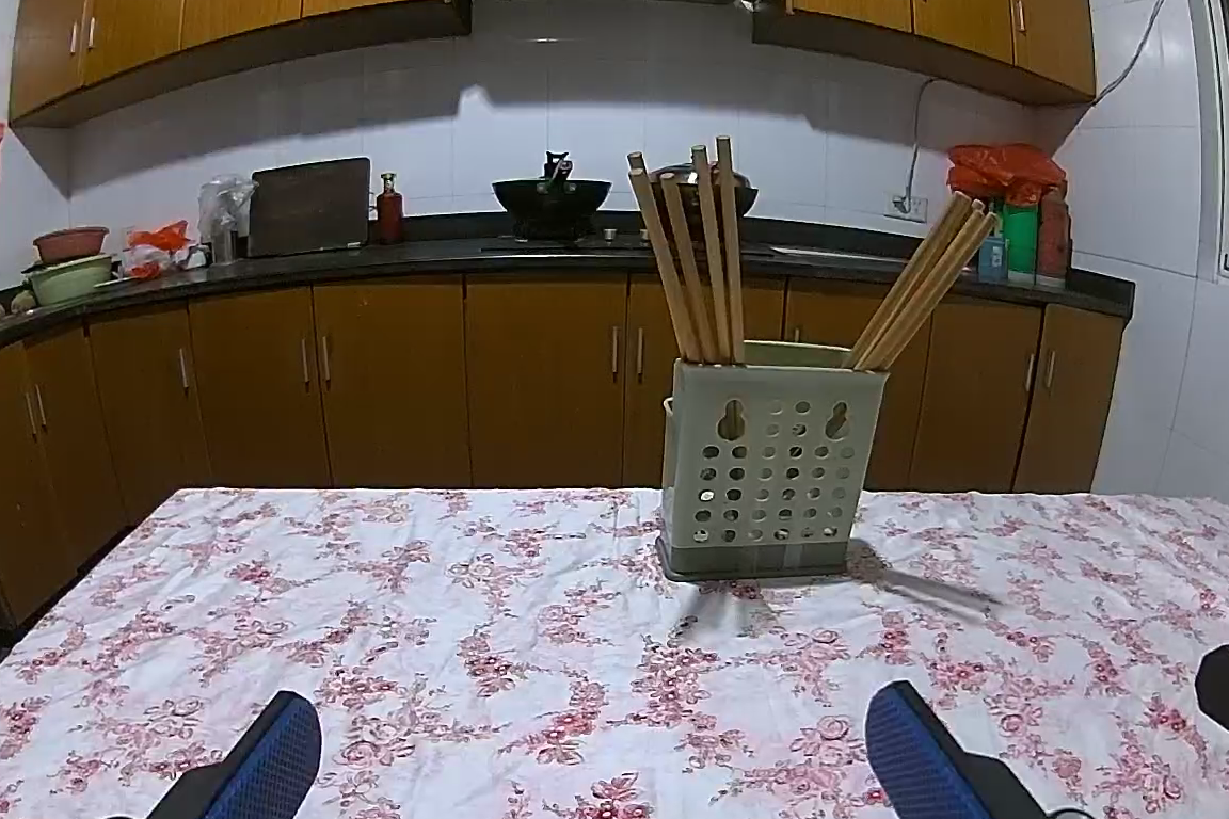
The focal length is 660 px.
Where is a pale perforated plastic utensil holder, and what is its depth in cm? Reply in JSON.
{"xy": [765, 463], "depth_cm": 38.5}
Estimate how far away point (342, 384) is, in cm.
150.3
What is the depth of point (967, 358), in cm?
151.6
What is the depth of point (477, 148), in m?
1.78
